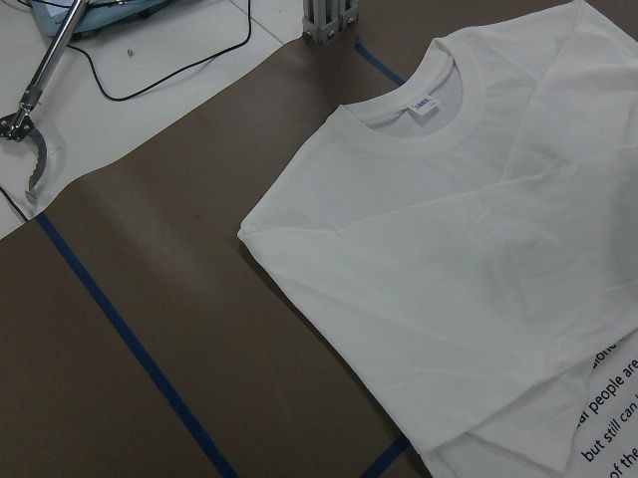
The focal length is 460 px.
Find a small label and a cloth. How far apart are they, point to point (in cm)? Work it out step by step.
Small label: pixel (429, 104), depth ≈ 52.3 cm
Cloth: pixel (449, 229), depth ≈ 45.5 cm
Difference across the image ≈ 14.3 cm
Depth difference = 52.3 − 45.5 = 6.8 cm
Straight-line distance = √(difference across the image² + depth difference²) = √(14.3² + 6.8²) = 15.8 cm
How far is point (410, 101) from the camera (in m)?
0.53
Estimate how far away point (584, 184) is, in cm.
46.9
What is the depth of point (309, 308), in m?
0.43
